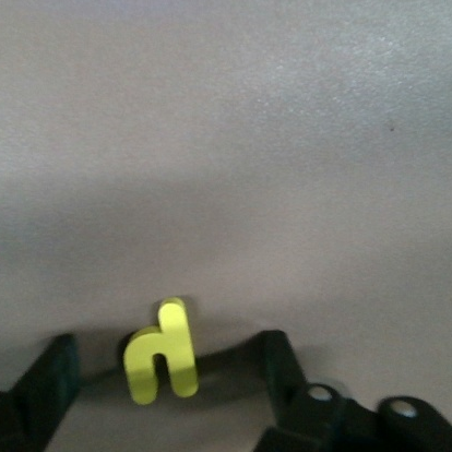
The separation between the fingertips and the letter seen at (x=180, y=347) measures 24 mm.
